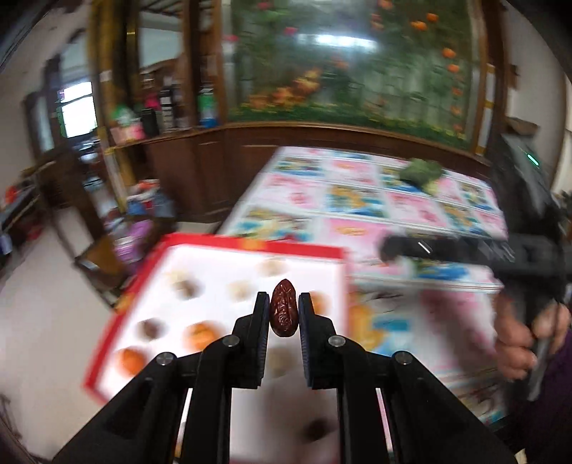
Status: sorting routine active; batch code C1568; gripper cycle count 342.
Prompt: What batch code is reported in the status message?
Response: C1568

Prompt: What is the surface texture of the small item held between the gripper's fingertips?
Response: Its surface is wrinkled, with creases running along it.

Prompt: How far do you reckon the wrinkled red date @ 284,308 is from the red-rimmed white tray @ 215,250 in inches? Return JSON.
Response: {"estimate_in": 8.9}

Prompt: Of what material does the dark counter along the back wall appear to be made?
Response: Apparently wood

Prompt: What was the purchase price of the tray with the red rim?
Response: The price of the tray cannot be determined from the photo.

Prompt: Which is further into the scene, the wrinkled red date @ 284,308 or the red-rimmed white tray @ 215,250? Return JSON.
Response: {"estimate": "red-rimmed white tray"}

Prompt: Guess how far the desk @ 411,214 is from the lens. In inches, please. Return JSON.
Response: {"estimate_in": 16.5}

